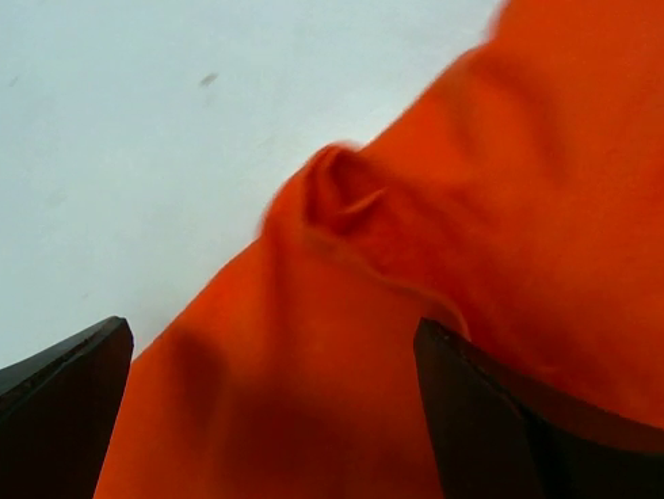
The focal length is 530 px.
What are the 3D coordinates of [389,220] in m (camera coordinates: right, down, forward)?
(0.017, -0.009, 0.163)

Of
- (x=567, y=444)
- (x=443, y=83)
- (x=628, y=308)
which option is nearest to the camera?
(x=567, y=444)

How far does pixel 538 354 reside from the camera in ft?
0.50

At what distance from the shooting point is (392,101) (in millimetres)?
175

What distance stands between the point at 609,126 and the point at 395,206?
61 millimetres

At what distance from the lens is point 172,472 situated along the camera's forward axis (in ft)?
0.55

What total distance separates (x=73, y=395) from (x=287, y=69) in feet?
0.41

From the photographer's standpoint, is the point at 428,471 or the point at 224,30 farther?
the point at 224,30

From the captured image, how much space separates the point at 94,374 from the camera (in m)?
0.12

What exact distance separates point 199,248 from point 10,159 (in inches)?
3.67

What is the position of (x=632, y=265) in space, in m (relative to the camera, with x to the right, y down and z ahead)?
(0.081, 0.004, 0.148)

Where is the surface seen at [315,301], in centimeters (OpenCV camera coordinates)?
(-0.5, 1.6, 16.4)

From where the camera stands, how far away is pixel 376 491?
0.517 feet

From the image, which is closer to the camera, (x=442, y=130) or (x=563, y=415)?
(x=563, y=415)

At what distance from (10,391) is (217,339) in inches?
3.30

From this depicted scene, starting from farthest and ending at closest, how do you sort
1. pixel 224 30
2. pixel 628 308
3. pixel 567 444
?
pixel 224 30, pixel 628 308, pixel 567 444

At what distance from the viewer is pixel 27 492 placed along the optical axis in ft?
0.29

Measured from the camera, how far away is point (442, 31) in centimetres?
17.3

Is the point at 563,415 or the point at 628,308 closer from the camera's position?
the point at 563,415

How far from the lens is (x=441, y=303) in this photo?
0.16 meters

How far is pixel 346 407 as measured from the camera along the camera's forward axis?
6.29 inches

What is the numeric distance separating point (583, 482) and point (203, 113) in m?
0.16

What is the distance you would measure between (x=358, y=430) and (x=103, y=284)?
109 millimetres
